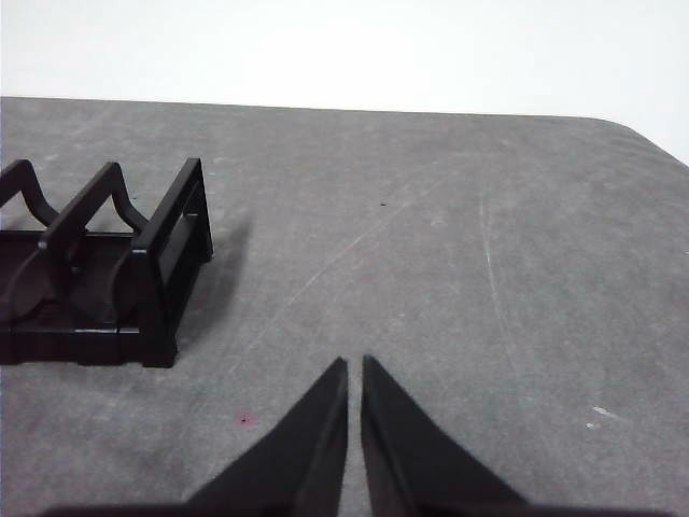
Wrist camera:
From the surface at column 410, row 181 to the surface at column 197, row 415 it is 330 mm.
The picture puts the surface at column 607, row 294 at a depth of 356 mm.
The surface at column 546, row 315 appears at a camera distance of 332 mm.
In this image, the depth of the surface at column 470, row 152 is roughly 581 mm.
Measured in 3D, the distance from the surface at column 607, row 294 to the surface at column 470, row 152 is 276 mm.
